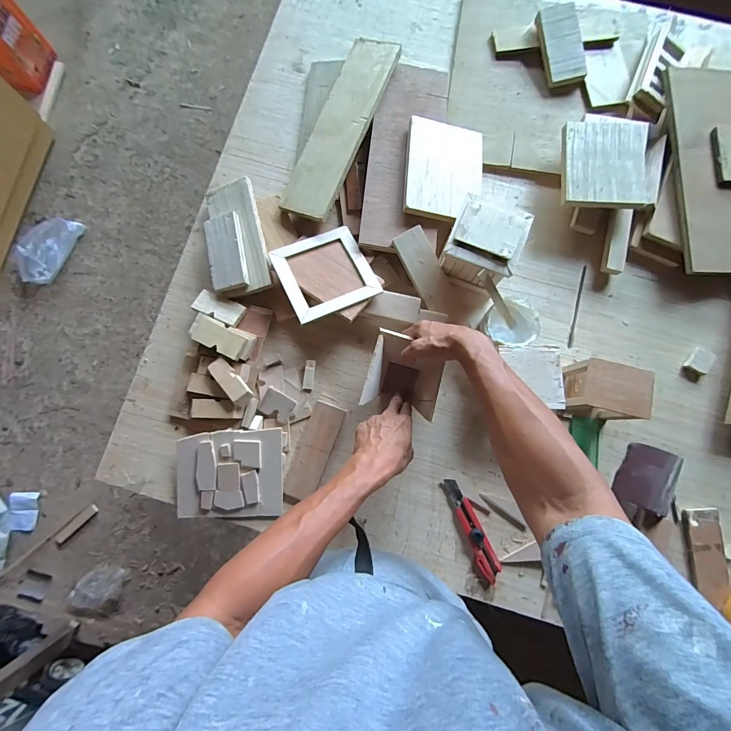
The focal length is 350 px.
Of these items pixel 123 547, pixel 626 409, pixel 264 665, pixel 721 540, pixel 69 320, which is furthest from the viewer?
pixel 69 320

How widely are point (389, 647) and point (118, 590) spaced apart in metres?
1.541

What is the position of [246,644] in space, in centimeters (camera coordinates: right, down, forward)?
(-8.2, 19.3, 23.9)

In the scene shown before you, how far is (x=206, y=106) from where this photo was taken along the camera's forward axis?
5.478 feet

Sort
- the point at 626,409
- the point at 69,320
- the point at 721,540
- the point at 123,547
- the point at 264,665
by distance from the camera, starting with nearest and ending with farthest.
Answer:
the point at 264,665, the point at 626,409, the point at 721,540, the point at 123,547, the point at 69,320

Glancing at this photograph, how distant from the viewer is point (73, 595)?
1.276 m

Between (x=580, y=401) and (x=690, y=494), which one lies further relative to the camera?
(x=690, y=494)

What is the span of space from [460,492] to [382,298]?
35.5cm

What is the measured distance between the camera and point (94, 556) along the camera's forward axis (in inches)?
52.44

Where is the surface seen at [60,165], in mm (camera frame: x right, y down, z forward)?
(-1410, -923, 1598)

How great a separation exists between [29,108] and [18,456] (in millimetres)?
1504

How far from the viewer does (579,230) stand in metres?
0.650

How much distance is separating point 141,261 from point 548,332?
1.655 m

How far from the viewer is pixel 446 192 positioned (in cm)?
63.0

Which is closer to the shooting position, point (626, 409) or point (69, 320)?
point (626, 409)

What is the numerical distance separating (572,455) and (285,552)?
29.1 cm

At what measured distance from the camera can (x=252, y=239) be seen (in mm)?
616

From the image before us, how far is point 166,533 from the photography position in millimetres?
1366

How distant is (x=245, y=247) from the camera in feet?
2.000

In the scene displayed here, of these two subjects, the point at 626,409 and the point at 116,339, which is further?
the point at 116,339

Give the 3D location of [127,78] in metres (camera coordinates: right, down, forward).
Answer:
(-1.163, -1.400, 1.687)

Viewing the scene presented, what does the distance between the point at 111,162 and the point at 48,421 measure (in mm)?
1192

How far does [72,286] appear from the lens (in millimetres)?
1498
